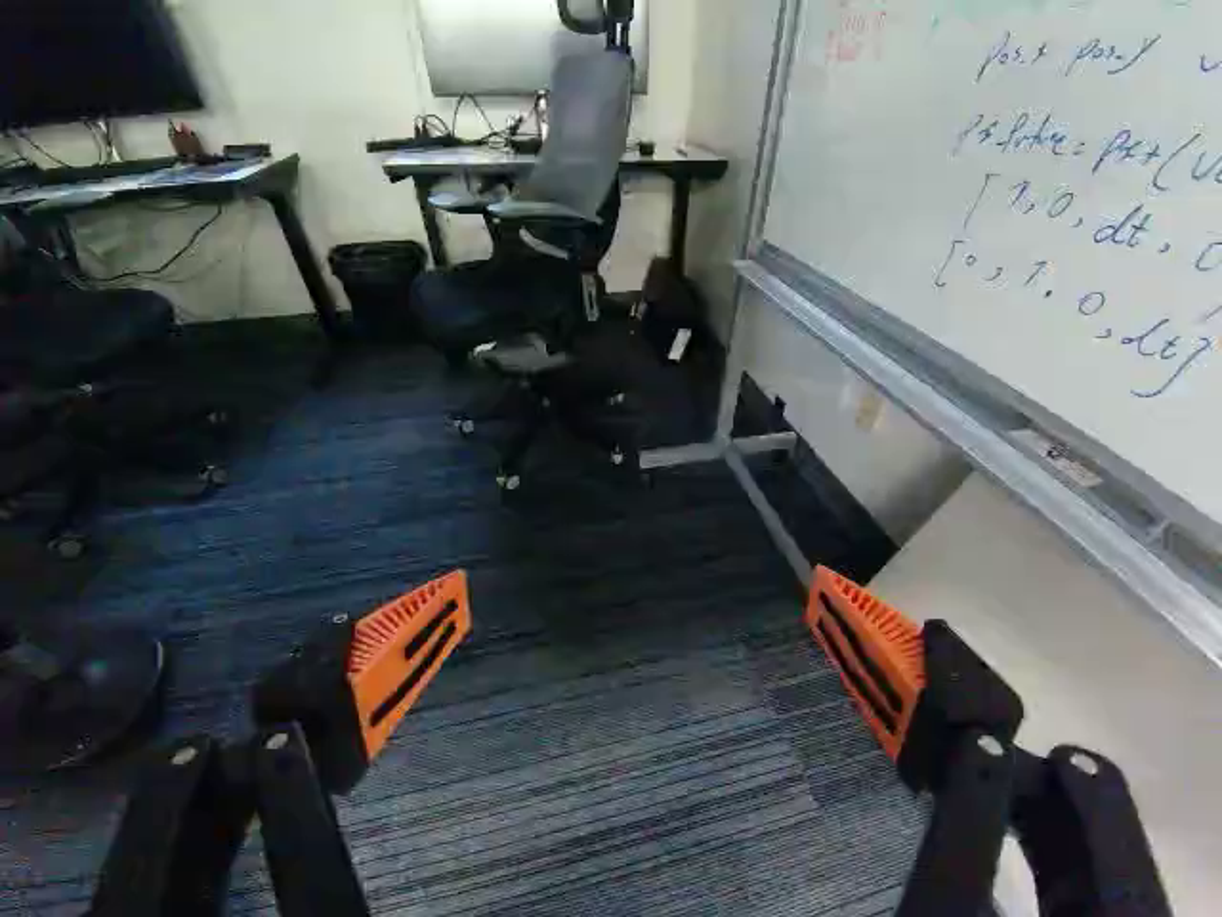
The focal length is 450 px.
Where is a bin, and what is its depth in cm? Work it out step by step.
Position in the image: (379, 281)
Opposite edges: (376, 241), (376, 341)
Span in the image = 341 - 241 = 100 px
Real span ≈ 43.4 cm
Depth = focal length × real span / span in the image = 450 × 43.4 / 100 = 195.3 cm
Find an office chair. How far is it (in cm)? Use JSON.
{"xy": [547, 211], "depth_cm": 94.2}
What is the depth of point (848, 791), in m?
0.855
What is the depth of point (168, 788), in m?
0.091
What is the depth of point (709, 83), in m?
1.855
